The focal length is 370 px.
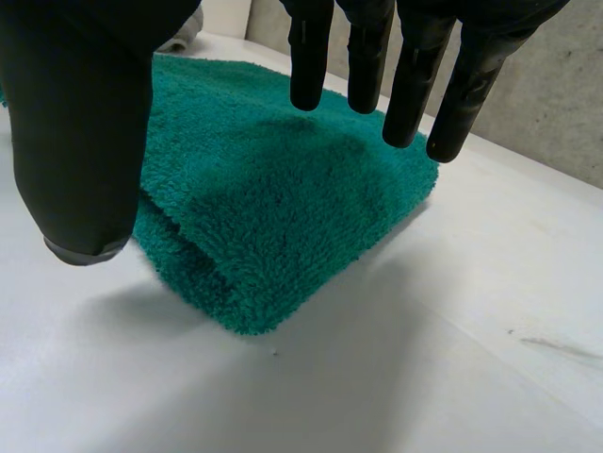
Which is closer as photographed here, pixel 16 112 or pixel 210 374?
pixel 16 112

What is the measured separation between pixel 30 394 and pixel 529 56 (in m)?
0.70

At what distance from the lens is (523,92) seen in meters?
0.58

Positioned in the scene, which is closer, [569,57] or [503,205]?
[503,205]

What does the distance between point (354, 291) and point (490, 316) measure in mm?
69

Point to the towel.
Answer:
[274,189]

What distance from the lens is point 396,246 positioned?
8.21 inches

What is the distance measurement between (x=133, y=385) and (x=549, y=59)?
0.68m

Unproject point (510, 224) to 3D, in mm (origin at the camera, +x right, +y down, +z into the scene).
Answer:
(165, 1, 288)

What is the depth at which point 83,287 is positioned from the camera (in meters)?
0.13

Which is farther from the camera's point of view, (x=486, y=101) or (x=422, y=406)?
(x=486, y=101)

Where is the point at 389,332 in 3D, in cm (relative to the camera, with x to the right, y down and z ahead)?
(3.7, 4.4, 14.9)

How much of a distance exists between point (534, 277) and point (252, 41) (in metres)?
0.86

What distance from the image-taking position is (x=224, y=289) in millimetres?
128

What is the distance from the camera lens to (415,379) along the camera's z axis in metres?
0.13

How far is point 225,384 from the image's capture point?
4.40 inches

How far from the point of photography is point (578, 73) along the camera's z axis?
533 mm

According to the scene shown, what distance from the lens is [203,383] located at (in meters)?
0.11
